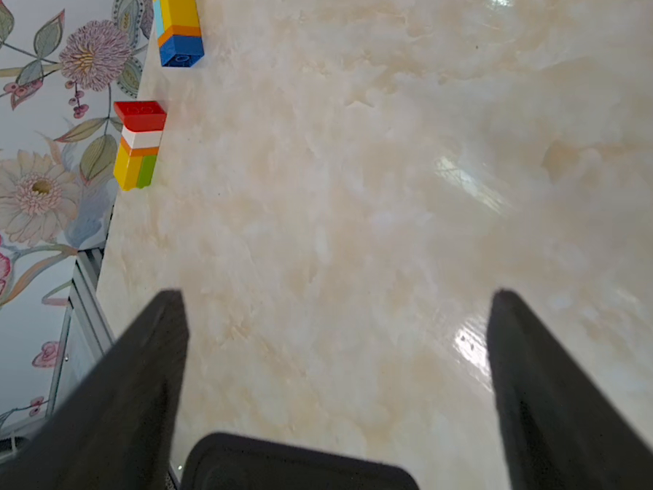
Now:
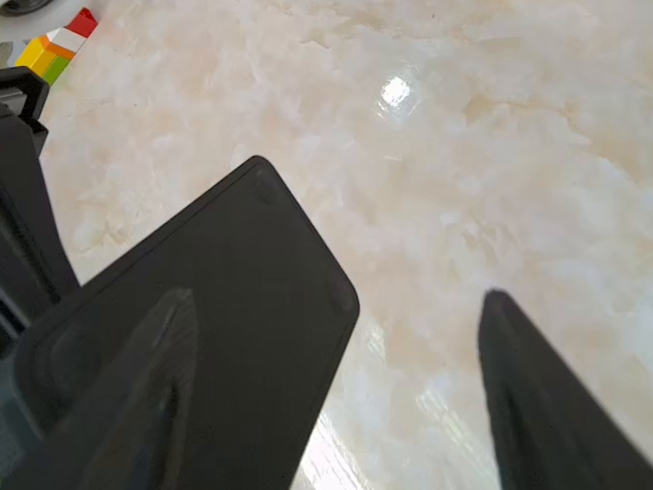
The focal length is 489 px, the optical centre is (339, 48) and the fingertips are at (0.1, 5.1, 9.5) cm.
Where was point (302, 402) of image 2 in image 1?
out of view
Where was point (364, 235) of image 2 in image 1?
[466, 324]
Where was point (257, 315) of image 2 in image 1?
out of view
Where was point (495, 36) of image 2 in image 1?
[559, 60]
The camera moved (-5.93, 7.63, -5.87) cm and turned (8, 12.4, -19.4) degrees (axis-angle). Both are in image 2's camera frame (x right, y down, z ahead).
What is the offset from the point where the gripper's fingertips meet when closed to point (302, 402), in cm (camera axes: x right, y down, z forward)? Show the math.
Same point in image 1: out of view, so can't triangulate
Depth ≈ 13.6 cm
Right of the camera ≈ -1.0 cm
Down from the camera ≈ 9.2 cm
From the fingertips = (right, down, depth) - fingertips = (-1.0, 9.2, 13.6) - (0.1, 5.1, 9.5) = (-1.1, 4.1, 4.1) cm
Would closing now pinch that exact spot? no
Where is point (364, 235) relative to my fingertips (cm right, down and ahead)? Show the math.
Same point in image 1: (466, 324)
Lens distortion: small
Without the rotation = (466, 324) rotated by (-8, -12.4, 19.4) degrees = (248, 429)
Parallax in y = 429 - 235 = 194 px
Pixels from centre = 429 - 48 = 381 px
Depth = (focal length · move down - pixels from centre · move ahead) / parallax = (489 · 7.63 - 381 · (-5.87)) / 194 = (3731.07 - (-2236.47)) / 194 = 5967.54 / 194 = 30.8 cm
Right of the camera ≈ 1.5 cm
Down from the camera ≈ 11.0 cm
From the fingertips = (right, down, depth) - fingertips = (1.5, 11.0, 30.8) - (0.1, 5.1, 9.5) = (1.4, 5.9, 21.3) cm
Would closing now pinch that exact spot? no
